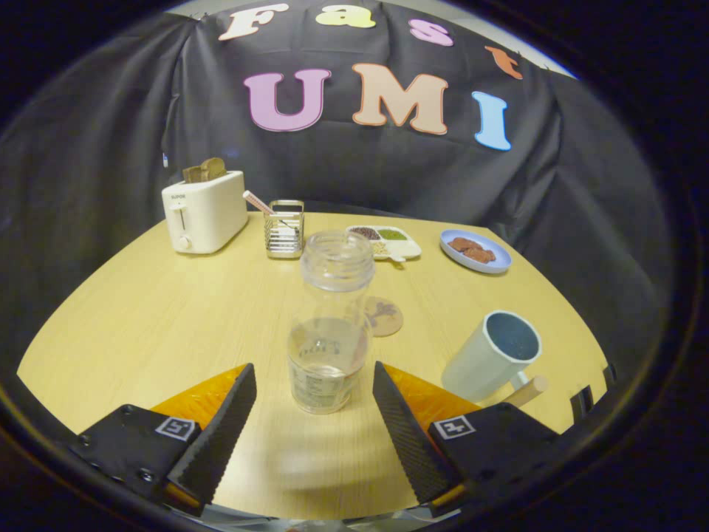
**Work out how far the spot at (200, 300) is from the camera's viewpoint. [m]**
0.301 meters.

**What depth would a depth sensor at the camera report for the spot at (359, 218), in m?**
0.679 meters.

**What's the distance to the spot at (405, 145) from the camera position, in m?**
0.732 meters.

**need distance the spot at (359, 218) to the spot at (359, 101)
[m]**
0.480 meters.

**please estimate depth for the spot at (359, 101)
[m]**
0.633 meters.

